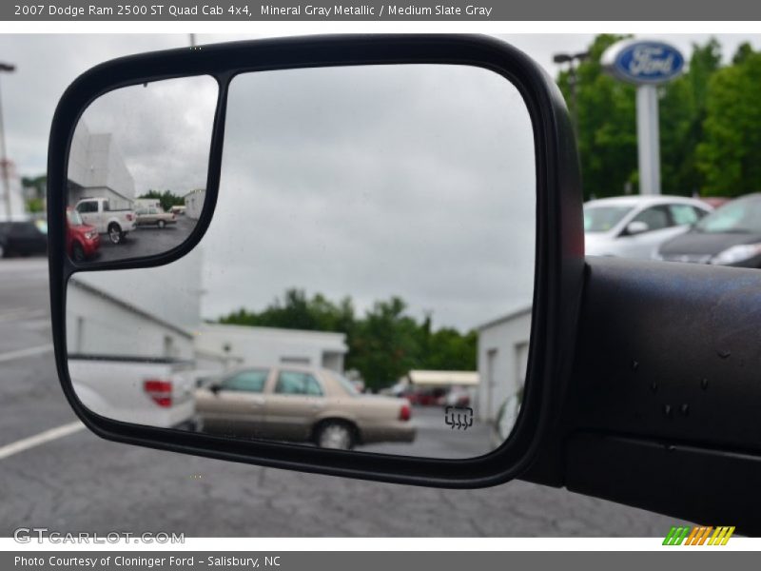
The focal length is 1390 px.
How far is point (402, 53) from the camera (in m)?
0.783
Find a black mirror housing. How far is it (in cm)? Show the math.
Pixel: (356, 53)
Edge pixels: (51, 145), (576, 312)
Size in pixels = √((576 - 51)² + (312 - 145)²) = 551 px
Actual size ≈ 30.1 cm
Depth = focal length · actual size / size in pixels = 1390 · 30.1 / 551 = 75.9 cm
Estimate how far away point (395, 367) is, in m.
0.781
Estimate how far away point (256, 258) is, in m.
0.820
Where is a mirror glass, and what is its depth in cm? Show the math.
Pixel: (337, 274)
Edge pixels: (97, 411), (531, 156)
Size in pixels = √((531 - 97)² + (411 - 156)²) = 503 px
Actual size ≈ 28.8 cm
Depth = focal length · actual size / size in pixels = 1390 · 28.8 / 503 = 79.6 cm
